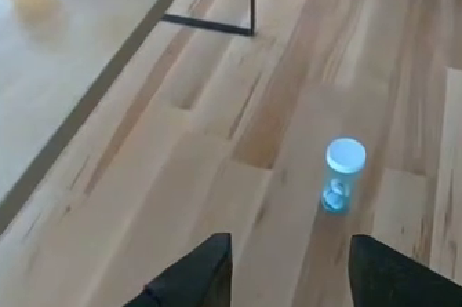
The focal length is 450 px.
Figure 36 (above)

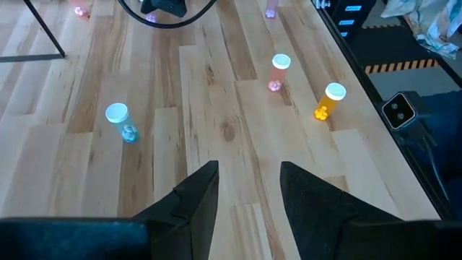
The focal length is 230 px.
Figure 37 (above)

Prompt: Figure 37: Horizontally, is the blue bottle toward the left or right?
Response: left

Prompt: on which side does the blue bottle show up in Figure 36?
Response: right

